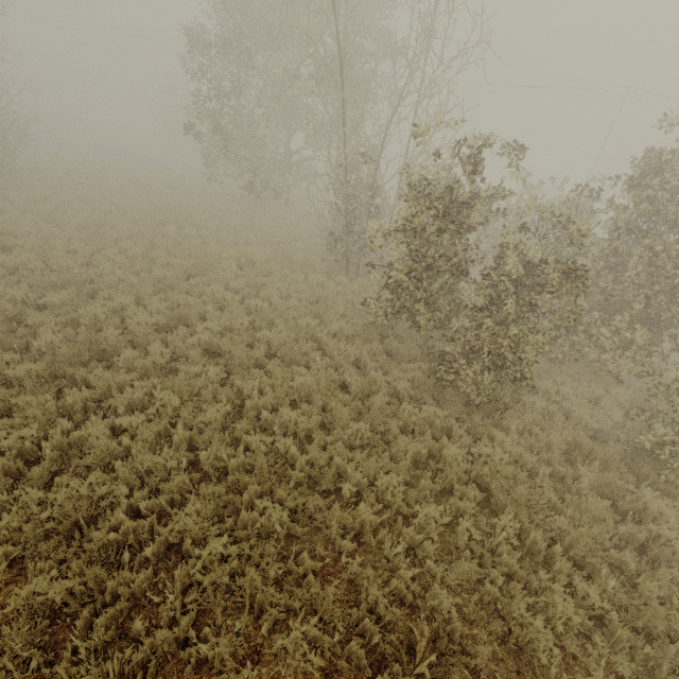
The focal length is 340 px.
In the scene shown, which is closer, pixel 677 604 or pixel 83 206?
pixel 677 604

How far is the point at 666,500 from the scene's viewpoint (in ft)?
19.7

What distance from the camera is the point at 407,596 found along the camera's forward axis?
429 centimetres

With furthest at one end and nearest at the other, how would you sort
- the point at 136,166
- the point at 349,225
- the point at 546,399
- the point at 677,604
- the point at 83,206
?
the point at 136,166 > the point at 83,206 > the point at 349,225 > the point at 546,399 > the point at 677,604

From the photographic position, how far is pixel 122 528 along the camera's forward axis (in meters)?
4.35

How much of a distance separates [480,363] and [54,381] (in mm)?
8266

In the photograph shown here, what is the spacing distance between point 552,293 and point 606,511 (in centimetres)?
360

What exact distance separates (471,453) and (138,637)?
19.0 feet

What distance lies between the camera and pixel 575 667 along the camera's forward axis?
403cm

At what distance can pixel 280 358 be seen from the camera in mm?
8211

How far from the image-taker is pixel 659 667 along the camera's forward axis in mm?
4133

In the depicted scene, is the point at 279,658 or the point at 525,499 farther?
the point at 525,499

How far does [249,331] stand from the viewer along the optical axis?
30.0 ft

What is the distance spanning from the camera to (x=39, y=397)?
5812mm

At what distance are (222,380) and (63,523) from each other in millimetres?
3650

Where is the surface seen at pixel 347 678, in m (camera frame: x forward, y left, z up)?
(3.69, -0.09, -3.68)

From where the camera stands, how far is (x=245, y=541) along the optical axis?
4691mm

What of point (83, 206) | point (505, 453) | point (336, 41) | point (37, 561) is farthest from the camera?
point (83, 206)

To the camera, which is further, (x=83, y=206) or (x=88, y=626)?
(x=83, y=206)

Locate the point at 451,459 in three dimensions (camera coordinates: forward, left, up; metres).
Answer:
(6.26, -2.06, -2.22)

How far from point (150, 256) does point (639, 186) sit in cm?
1403

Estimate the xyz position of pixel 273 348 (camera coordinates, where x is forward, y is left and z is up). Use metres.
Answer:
(8.39, 1.64, -0.22)
